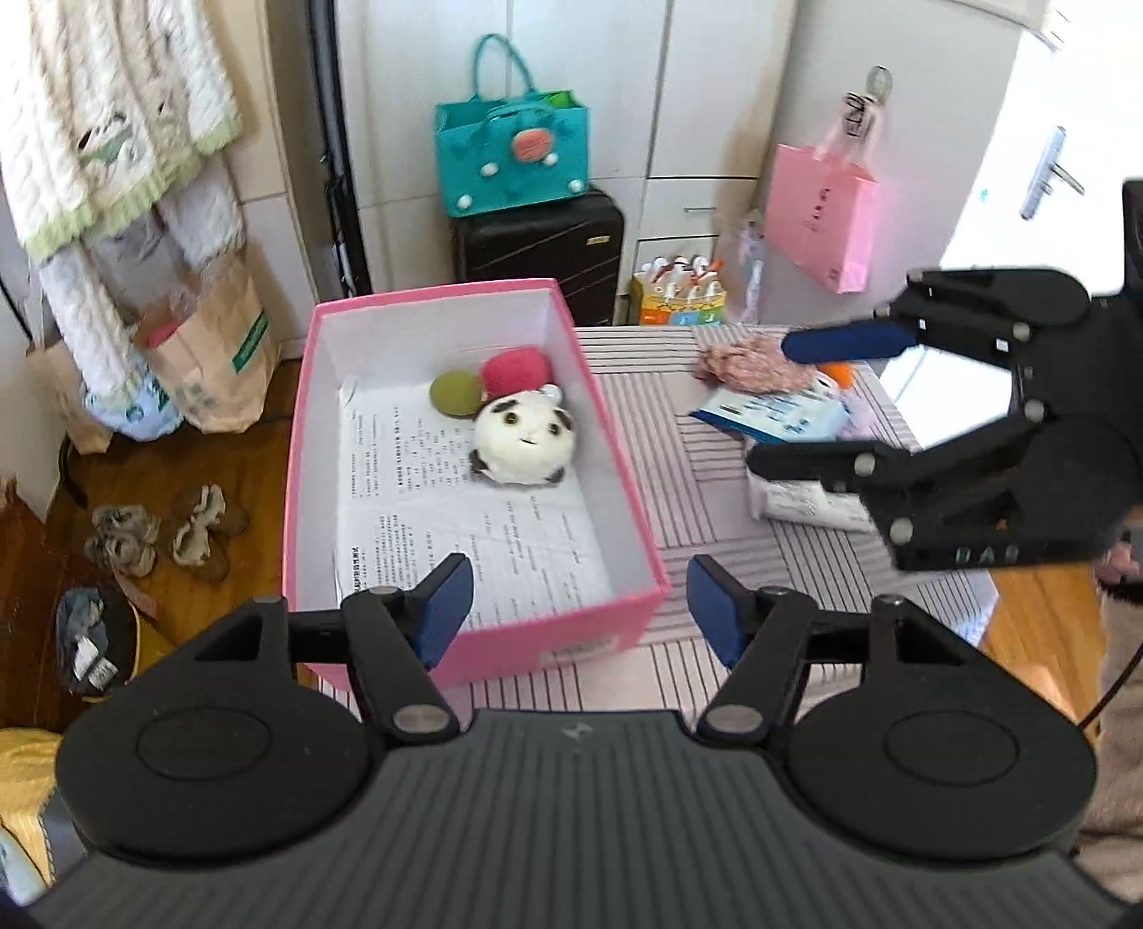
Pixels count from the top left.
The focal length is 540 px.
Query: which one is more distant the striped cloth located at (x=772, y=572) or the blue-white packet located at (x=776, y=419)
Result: the blue-white packet
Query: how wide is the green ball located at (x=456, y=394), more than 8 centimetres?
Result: no
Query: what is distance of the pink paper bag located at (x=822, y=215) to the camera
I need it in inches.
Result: 38.6 inches
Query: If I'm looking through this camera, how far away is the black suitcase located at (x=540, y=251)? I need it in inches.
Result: 40.1 inches
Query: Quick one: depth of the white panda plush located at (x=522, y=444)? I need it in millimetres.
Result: 372 millimetres
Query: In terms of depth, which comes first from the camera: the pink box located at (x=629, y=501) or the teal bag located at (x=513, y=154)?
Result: the pink box
